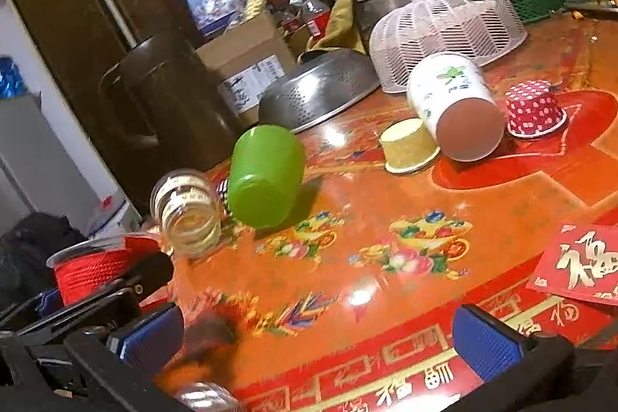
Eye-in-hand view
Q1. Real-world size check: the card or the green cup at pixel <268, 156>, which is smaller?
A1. The card

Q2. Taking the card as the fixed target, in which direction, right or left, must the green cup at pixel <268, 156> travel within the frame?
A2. Right

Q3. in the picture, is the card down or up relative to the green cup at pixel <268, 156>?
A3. Down

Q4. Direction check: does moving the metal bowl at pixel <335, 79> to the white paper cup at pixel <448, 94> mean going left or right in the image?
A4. Right

